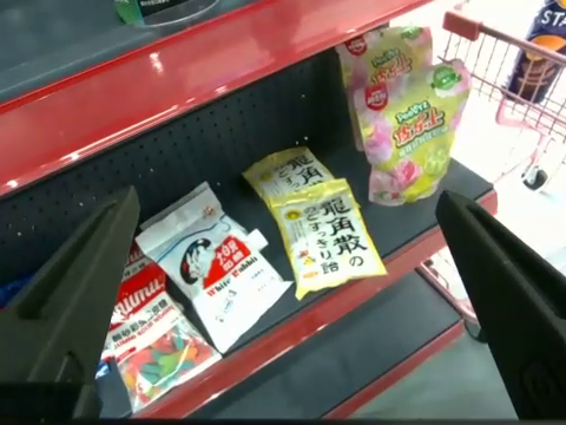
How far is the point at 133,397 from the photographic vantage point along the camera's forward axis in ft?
1.602

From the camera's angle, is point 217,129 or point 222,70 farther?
point 217,129

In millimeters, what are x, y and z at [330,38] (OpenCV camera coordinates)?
(30, -113, 256)

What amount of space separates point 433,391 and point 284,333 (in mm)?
599

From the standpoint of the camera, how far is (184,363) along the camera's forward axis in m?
0.506

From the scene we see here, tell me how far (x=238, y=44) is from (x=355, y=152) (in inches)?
20.81

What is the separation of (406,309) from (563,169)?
2.354 ft

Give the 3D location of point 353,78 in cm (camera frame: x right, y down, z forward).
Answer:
(11.6, -22.3, 66.0)

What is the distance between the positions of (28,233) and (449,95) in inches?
25.68

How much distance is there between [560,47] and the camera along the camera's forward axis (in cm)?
57.5

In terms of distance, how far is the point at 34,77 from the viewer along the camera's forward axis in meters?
0.195

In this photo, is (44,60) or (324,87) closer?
(44,60)

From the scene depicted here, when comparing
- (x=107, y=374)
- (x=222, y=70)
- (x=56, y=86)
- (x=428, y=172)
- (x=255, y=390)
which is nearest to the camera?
(x=56, y=86)

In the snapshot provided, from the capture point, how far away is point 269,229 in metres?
0.637

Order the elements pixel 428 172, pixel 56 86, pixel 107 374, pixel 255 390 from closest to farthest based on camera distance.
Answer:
pixel 56 86 < pixel 107 374 < pixel 428 172 < pixel 255 390

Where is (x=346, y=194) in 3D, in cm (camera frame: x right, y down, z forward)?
(10.2, -2.9, 64.8)

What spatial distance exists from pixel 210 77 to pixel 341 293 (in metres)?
0.406

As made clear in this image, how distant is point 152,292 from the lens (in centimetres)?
53.3

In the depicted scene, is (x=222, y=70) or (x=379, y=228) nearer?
(x=222, y=70)

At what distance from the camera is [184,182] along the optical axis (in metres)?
0.669

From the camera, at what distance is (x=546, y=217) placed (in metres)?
1.144

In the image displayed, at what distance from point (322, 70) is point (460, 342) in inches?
30.29

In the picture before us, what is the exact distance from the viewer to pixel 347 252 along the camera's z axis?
0.577 meters
